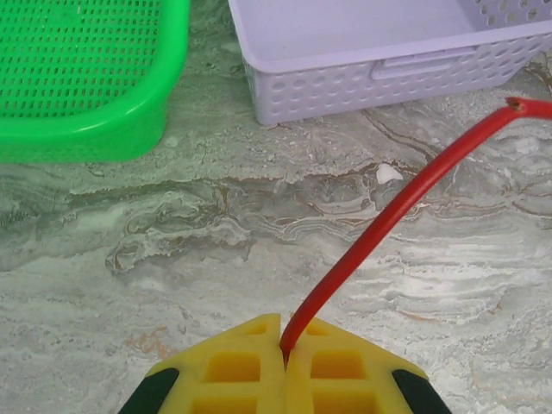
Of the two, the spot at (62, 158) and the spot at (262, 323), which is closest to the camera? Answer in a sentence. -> Of the spot at (62, 158) and the spot at (262, 323), the shallower in depth is the spot at (262, 323).
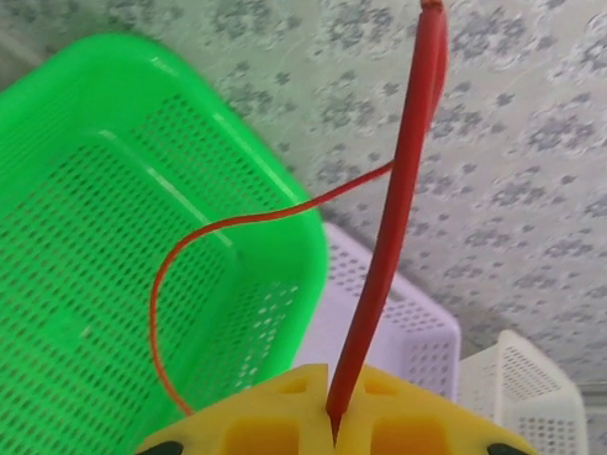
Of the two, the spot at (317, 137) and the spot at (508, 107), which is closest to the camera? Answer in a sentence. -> Of the spot at (317, 137) and the spot at (508, 107), the shallower in depth is the spot at (508, 107).
